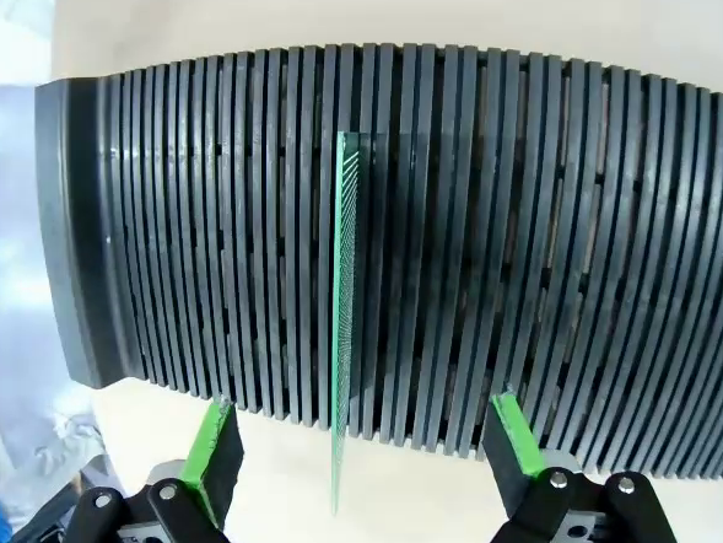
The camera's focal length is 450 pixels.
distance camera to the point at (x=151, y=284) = 221 mm
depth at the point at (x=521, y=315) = 172 mm
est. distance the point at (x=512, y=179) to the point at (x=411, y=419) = 121 mm
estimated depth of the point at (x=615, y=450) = 174 mm
